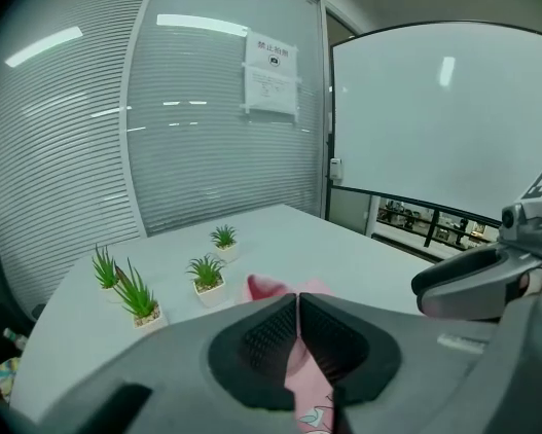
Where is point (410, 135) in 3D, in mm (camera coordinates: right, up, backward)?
(594, 367, -468)

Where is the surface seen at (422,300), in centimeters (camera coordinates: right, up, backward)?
(11.5, -6.7, -7.8)

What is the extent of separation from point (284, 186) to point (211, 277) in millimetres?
739

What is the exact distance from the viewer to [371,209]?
161.8 centimetres

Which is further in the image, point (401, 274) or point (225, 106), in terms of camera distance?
point (225, 106)

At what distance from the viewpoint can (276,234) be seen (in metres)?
0.511

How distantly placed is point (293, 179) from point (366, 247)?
2.144ft

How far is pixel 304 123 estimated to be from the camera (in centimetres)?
86.3

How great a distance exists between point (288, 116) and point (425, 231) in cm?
209.3

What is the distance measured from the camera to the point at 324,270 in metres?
0.322

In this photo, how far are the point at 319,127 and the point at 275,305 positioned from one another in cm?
110.9

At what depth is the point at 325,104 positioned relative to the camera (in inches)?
34.61

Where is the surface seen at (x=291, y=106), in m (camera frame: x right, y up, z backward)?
(0.099, 0.627, -0.768)

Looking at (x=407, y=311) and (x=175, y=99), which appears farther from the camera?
(x=175, y=99)

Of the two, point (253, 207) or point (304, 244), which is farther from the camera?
point (253, 207)

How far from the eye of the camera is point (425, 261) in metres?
0.277

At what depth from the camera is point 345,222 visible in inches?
63.66

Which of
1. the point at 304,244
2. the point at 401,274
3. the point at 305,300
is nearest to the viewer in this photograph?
the point at 305,300

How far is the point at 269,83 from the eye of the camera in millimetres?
669

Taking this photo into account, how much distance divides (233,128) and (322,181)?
0.675m

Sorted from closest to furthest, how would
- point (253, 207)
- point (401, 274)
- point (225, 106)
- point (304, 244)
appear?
point (401, 274) → point (304, 244) → point (225, 106) → point (253, 207)

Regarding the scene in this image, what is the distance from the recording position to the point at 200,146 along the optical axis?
2.086ft

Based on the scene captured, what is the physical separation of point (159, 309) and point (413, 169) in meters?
0.928
